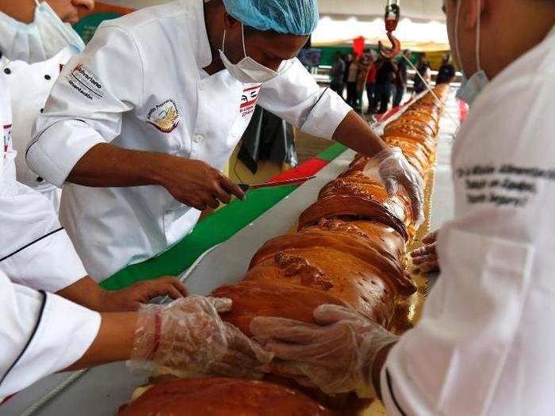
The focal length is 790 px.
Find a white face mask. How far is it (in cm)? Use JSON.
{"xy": [246, 66], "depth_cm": 170.7}
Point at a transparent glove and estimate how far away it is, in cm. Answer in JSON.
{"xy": [325, 349], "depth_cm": 123.9}
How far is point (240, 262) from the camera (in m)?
1.830
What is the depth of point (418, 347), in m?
1.058
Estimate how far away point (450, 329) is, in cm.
103.5
